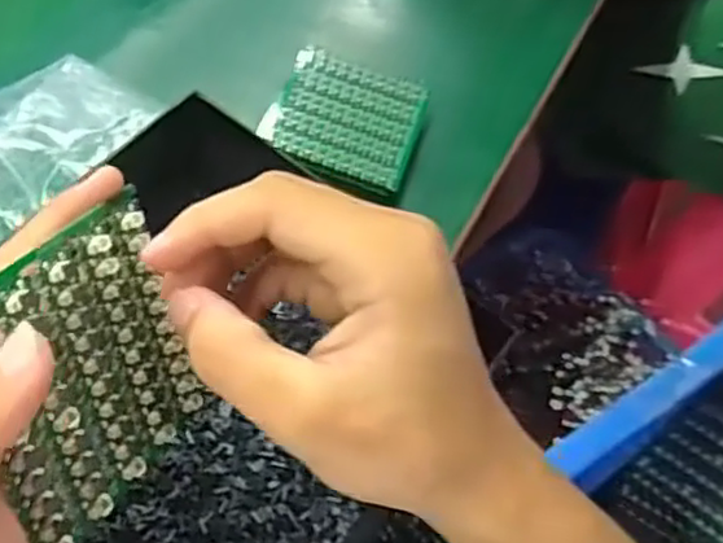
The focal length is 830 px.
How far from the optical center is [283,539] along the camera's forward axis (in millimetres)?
341

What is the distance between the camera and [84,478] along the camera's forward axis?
0.228m

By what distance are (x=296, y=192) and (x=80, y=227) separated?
0.064 meters

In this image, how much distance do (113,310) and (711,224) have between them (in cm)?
105.9

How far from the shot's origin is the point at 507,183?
1137 mm

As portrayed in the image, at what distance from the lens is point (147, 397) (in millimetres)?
256

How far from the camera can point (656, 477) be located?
0.623 m

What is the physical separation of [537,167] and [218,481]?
84.6 centimetres

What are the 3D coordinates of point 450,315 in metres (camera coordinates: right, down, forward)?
(0.021, 0.011, 0.234)

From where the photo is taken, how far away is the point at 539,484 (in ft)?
0.844

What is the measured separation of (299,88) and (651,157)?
64.3 cm

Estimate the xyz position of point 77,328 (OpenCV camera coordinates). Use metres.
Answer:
(-0.082, 0.017, 0.227)

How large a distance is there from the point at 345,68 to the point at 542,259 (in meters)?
0.501

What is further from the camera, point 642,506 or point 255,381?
point 642,506

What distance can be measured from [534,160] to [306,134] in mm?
673

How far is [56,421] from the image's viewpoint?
220 mm

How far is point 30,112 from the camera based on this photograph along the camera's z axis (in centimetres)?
45.2

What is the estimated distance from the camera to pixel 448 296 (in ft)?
0.769

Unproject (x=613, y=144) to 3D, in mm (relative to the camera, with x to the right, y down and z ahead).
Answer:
(287, -154, 1079)
